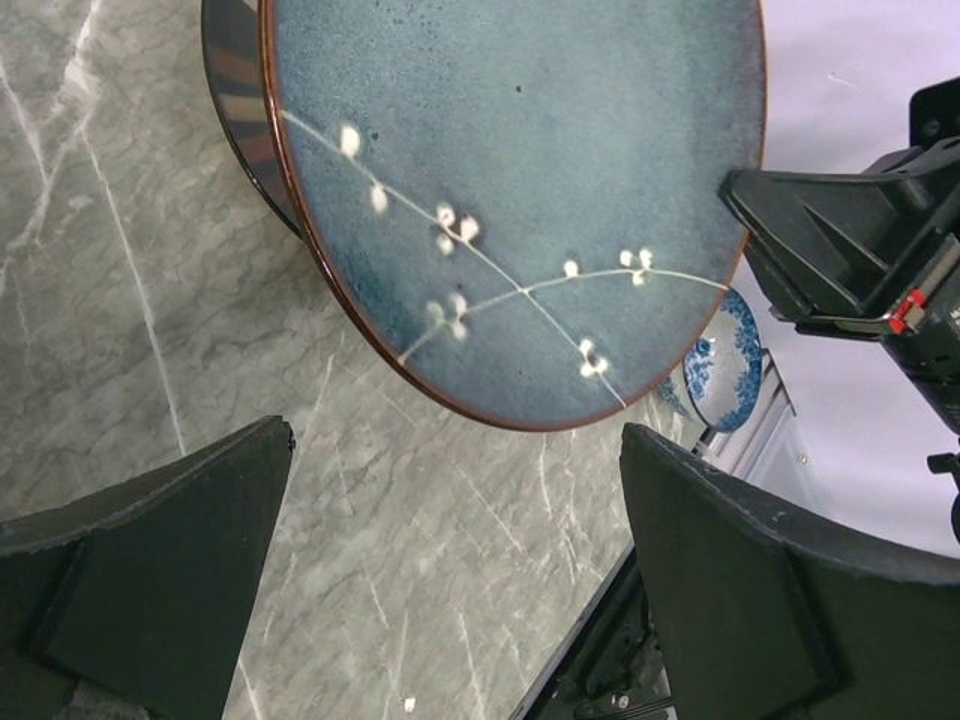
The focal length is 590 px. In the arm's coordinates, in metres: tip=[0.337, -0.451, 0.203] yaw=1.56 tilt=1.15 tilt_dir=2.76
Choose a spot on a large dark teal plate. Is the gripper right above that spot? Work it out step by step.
Large dark teal plate: at (575, 131)
Going straight down, the gripper lands at: (237, 436)
Gap right in the image ≈ 0.065 m
Gap up in the image ≈ 0.112 m
Image right, in the arm's axes = (cos(yaw), sin(yaw)) = (cos(1.56), sin(1.56)) = (0.011, 1.000)
Image up, in the arm's axes = (-sin(yaw), cos(yaw)) = (-1.000, 0.011)
Move = gap right × image right + gap up × image up = 0.065 × (0.011, 1.000) + 0.112 × (-1.000, 0.011) = (-0.111, 0.066) m
Target = tip + move = (0.337, -0.451) + (-0.111, 0.066) = (0.226, -0.385) m
Length of the move = √((-0.111)² + 0.066²) = 0.129 m
Lined up (within 0.02 m)? 0.129 ≥ 0.02, so no
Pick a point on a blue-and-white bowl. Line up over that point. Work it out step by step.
Blue-and-white bowl: at (711, 389)
Going straight down, the gripper lands at: (237, 436)
Gap right in the image ≈ 0.387 m
Gap up in the image ≈ 0.047 m
Image right, in the arm's axes = (cos(yaw), sin(yaw)) = (cos(1.56), sin(1.56)) = (0.011, 1.000)
Image up, in the arm's axes = (-sin(yaw), cos(yaw)) = (-1.000, 0.011)
Move = gap right × image right + gap up × image up = 0.387 × (0.011, 1.000) + 0.047 × (-1.000, 0.011) = (-0.043, 0.388) m
Target = tip + move = (0.337, -0.451) + (-0.043, 0.388) = (0.294, -0.063) m
Length of the move = √((-0.043)² + 0.388²) = 0.390 m
Lined up before moving (within 0.02 m)? 0.390 ≥ 0.02, so no
